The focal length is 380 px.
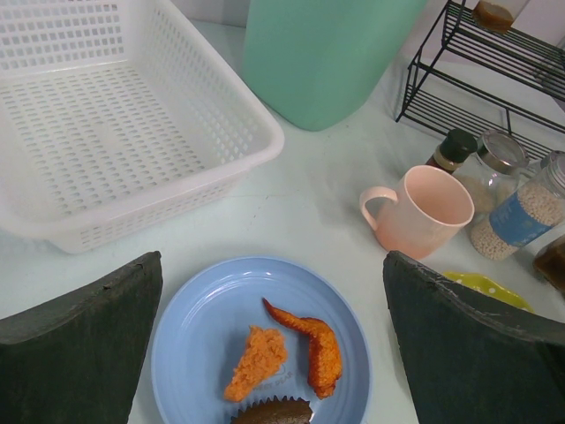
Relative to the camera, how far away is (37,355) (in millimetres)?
71

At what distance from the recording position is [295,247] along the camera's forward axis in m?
0.443

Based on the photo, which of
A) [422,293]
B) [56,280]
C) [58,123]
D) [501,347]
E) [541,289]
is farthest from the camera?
[541,289]

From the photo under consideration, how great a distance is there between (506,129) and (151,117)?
2.125ft

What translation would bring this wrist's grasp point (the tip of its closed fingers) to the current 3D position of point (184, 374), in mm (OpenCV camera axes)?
(-80, 120, 173)

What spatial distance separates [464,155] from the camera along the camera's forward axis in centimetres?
48.1

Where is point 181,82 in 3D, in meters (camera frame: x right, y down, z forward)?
(-0.131, -0.167, 0.488)

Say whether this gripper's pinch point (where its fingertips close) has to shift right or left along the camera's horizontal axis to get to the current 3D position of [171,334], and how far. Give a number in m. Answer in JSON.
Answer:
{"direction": "left", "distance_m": 0.094}

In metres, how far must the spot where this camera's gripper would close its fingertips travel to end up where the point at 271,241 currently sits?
0.290

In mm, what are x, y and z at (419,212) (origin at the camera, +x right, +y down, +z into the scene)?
(146, 1, 407)

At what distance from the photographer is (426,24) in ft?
2.531

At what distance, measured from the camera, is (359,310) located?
41.7 cm

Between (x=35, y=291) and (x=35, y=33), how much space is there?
1.065 ft

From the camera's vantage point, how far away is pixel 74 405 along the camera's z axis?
0.084 metres

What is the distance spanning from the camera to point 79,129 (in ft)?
1.488

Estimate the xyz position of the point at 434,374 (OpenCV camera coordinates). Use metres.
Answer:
(0.041, 0.044, 0.103)

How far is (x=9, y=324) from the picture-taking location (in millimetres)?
79

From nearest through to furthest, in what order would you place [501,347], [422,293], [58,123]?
[501,347], [422,293], [58,123]

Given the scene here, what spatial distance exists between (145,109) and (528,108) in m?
0.776

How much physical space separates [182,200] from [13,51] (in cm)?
30.3

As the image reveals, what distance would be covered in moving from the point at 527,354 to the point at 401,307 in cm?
6.4

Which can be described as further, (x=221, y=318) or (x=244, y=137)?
(x=244, y=137)

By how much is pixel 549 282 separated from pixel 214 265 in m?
0.455

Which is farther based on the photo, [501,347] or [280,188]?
[280,188]

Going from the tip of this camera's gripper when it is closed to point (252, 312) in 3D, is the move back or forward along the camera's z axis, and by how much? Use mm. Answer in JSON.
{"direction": "forward", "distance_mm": 229}

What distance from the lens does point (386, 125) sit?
24.96 inches

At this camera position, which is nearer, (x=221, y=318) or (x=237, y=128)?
(x=221, y=318)
